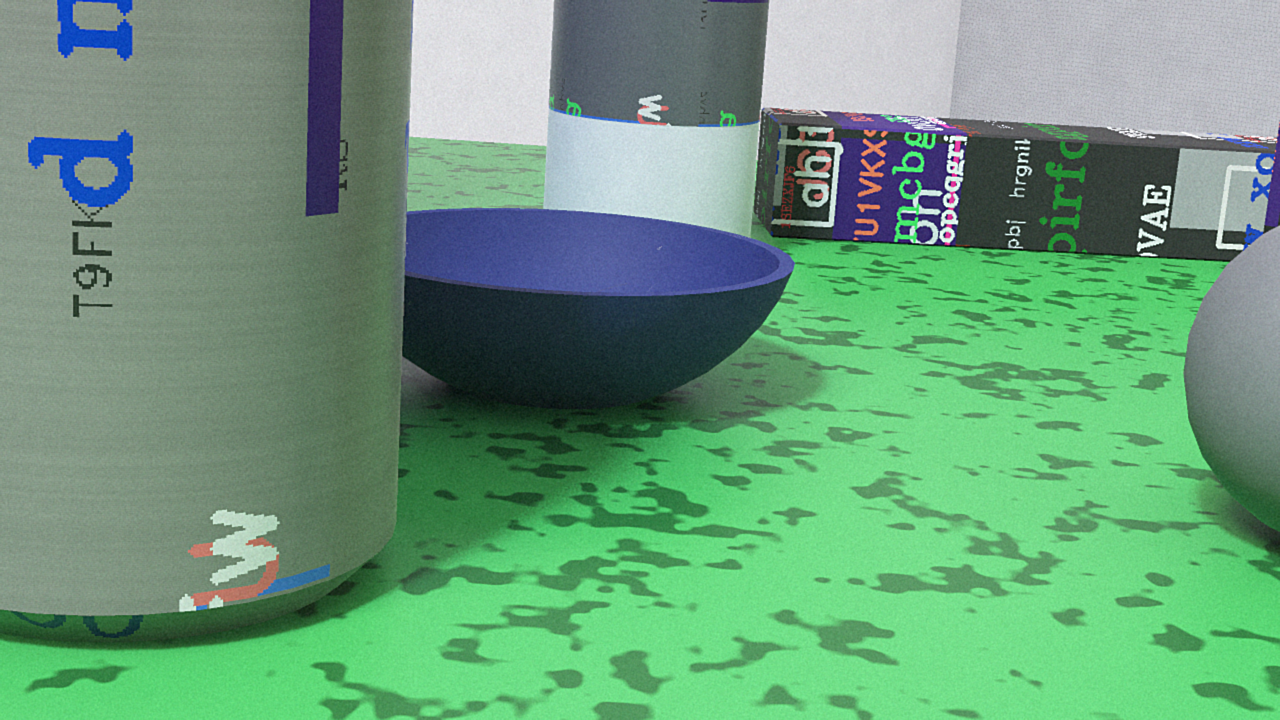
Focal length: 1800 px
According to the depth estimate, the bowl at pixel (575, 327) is 32.0 cm from the camera.
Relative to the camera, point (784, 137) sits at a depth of 55.1 cm.
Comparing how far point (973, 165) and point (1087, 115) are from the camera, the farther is point (1087, 115).
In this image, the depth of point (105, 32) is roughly 20.3 cm.
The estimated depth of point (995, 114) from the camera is 436.4 cm.
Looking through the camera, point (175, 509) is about 21.9 cm away.
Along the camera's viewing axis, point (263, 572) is 22.8 cm out.
